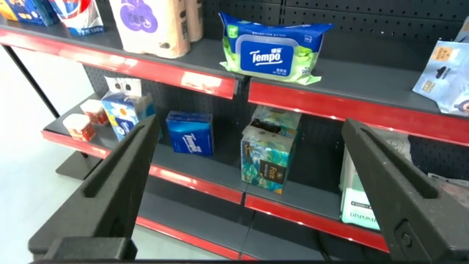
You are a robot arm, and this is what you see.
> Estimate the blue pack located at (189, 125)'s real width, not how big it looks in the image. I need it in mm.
149 millimeters
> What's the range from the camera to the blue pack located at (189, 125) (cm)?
78.0 centimeters
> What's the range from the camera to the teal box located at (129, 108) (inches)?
30.6 inches
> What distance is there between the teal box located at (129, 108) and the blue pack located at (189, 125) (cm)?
20.0 centimeters
